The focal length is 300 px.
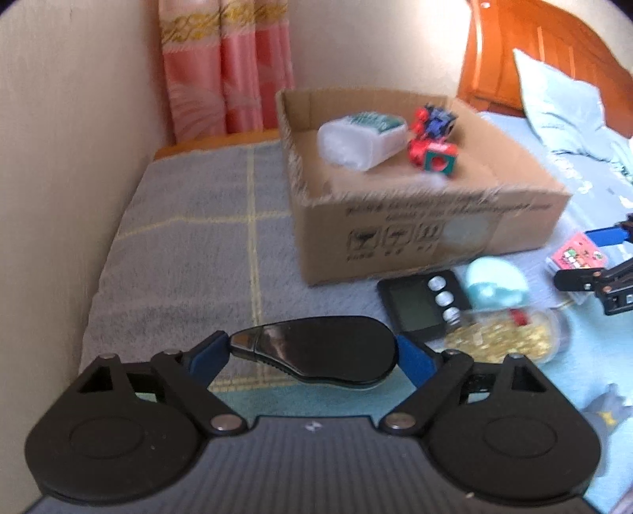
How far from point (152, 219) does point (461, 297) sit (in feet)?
0.933

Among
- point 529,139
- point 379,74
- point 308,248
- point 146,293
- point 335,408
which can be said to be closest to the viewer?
point 335,408

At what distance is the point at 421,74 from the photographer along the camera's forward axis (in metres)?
0.929

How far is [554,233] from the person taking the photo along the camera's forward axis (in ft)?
0.879

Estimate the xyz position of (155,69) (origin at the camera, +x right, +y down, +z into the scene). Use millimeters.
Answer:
(-258, -320, 351)

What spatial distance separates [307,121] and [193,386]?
359 mm

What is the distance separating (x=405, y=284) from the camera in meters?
0.209

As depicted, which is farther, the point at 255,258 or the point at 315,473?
the point at 255,258

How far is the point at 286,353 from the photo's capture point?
133 mm

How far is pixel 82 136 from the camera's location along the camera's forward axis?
19.6cm

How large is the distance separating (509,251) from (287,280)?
0.675 feet

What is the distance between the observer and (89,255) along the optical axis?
0.212m

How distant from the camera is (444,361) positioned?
10.1 cm

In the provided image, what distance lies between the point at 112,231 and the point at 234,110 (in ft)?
1.016

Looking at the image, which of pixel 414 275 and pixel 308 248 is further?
pixel 414 275

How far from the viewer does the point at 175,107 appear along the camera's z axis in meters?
0.419

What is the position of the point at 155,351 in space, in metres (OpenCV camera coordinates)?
(-0.108, 0.059, 0.175)

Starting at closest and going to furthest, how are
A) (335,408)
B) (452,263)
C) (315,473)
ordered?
(315,473) < (335,408) < (452,263)

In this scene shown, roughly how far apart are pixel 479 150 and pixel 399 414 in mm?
374

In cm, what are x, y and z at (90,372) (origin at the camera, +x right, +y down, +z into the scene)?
(-7.2, 3.5, 7.0)

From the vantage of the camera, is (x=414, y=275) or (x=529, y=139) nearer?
(x=414, y=275)

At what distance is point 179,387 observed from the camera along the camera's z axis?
7.1cm

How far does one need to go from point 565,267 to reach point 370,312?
0.600 feet
